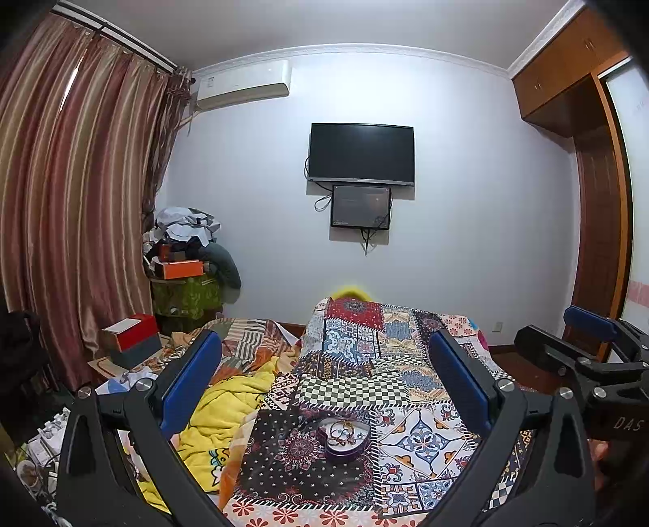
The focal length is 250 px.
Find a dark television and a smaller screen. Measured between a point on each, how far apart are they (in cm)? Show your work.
Dark television: at (362, 155), depth ≈ 158.7 cm
Smaller screen: at (360, 206), depth ≈ 163.0 cm
Gap across the image ≈ 36.4 cm
Depth gap = 163.0 − 158.7 = 4.3 cm
Straight-line distance = √(gap across the image² + depth gap²) = √(36.4² + 4.3²) = 36.7 cm
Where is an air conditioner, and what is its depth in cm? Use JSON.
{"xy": [242, 83], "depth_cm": 155.7}
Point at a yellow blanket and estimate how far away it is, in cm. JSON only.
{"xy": [227, 408], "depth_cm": 49.5}
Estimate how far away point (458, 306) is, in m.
1.693
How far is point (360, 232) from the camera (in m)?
1.724
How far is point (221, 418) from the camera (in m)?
0.465
